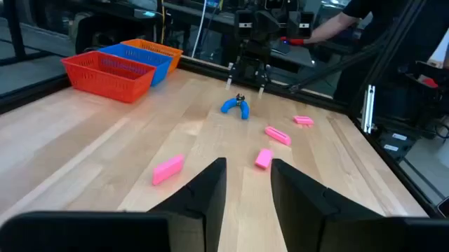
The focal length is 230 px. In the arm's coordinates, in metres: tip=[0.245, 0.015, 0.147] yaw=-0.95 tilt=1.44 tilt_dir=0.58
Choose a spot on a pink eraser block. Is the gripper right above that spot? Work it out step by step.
Pink eraser block: at (170, 167)
Spot straight below the gripper: below the picture
Error right in the picture ≈ -0.052 m
Error up in the picture ≈ 0.164 m
Picture right, in the arm's axes = (cos(yaw), sin(yaw)) = (cos(-0.95), sin(-0.95)) = (0.582, -0.813)
Picture up, in the arm's axes = (-sin(yaw), cos(yaw)) = (0.813, 0.582)
Move = error right × picture right + error up × picture up = -0.052 × (0.582, -0.813) + 0.164 × (0.813, 0.582) = (0.103, 0.138) m
Target = tip + move = (0.245, 0.015) + (0.103, 0.138) = (0.348, 0.153) m
Length of the move = √(0.103² + 0.138²) = 0.172 m
Lined up (within 0.02 m)? 0.172 ≥ 0.02, so no
